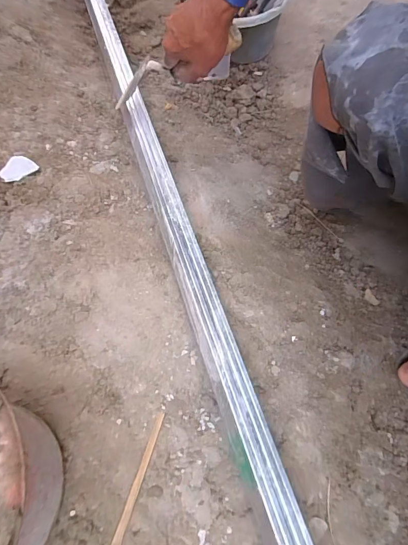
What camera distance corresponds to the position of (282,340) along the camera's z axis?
532 millimetres

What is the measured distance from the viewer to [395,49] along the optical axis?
0.795 feet

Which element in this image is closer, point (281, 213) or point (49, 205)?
point (49, 205)

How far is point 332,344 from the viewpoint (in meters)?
0.540

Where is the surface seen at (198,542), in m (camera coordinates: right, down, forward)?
(-0.001, 0.298, 0.442)

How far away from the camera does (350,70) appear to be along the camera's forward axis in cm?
26.6

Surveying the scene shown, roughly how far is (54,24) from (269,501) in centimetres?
104.4

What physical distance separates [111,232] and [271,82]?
55.8 cm

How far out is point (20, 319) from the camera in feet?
1.655

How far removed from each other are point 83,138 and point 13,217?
0.201 meters

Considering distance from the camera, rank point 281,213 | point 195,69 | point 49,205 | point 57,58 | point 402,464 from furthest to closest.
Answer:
1. point 57,58
2. point 281,213
3. point 49,205
4. point 402,464
5. point 195,69

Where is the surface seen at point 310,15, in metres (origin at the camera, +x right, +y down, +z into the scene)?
(0.280, -0.680, 0.835)

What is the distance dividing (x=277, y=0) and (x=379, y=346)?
0.719 meters

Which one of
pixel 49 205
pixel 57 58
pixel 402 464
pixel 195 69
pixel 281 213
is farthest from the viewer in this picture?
pixel 57 58

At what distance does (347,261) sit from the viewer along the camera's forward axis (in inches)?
25.35

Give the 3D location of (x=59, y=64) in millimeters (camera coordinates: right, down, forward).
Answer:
(-310, -457, 760)

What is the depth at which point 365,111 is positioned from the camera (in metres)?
0.271

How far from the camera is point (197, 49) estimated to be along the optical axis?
0.409 meters

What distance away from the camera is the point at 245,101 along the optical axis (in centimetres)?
79.7

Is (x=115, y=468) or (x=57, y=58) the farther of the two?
(x=57, y=58)

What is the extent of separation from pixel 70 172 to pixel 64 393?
14.36 inches

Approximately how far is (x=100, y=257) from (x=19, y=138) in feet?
0.981

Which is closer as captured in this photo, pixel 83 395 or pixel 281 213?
pixel 83 395
